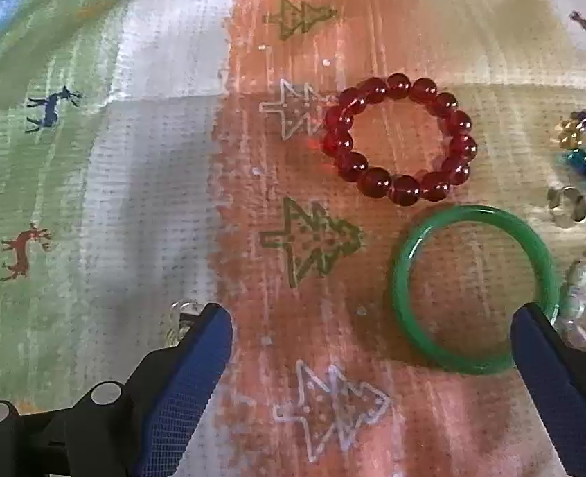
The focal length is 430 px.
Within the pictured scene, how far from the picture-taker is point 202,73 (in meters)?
0.21

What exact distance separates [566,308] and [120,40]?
274 mm

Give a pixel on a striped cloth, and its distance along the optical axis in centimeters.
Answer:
(156, 132), 19.7 centimeters

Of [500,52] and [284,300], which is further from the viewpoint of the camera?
[500,52]

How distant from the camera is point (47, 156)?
0.639 ft

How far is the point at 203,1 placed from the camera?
0.23 m

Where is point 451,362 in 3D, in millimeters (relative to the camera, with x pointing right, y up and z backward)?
(61, -50, -154)

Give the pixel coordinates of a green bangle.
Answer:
(474, 289)

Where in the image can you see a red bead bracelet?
(402, 147)

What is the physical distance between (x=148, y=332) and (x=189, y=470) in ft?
0.19

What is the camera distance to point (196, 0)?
22.7 centimetres

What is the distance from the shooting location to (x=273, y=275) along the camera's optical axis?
0.17 m

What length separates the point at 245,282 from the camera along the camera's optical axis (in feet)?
0.56

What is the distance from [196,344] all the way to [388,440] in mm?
88

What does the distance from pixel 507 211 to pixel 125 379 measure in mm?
180

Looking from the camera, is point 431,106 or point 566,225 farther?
point 431,106

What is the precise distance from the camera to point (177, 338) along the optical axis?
16.1 cm

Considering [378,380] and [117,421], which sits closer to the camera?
[117,421]

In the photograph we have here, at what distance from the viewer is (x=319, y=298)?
168mm

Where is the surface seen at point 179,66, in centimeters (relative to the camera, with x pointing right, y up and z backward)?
(-6.4, 9.0, -21.1)

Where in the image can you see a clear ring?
(566,206)
